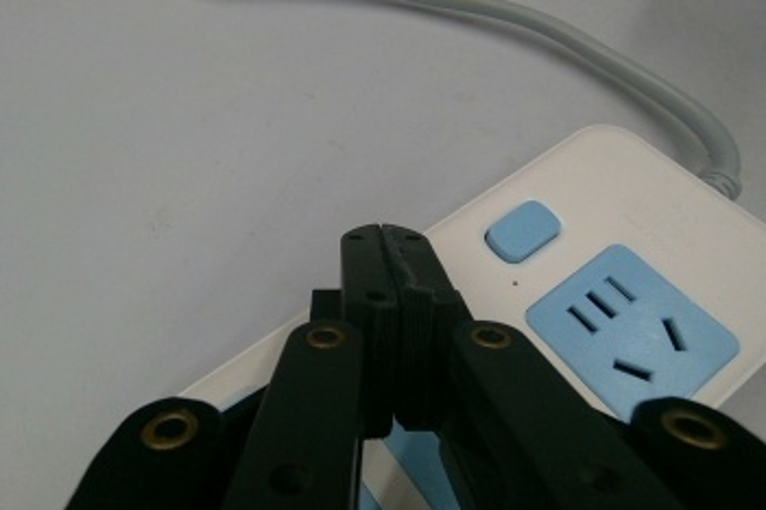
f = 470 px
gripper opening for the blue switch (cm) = 1.1
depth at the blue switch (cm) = 11.3
